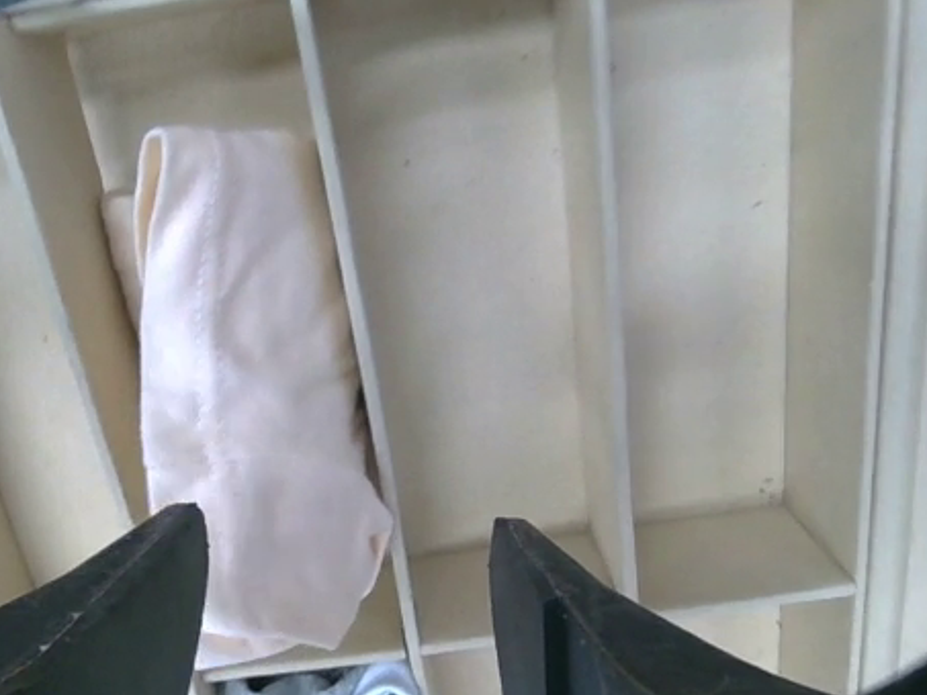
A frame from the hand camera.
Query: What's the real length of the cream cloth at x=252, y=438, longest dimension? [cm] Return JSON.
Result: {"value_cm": 10.6}
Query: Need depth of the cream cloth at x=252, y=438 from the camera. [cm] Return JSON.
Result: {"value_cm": 17.8}
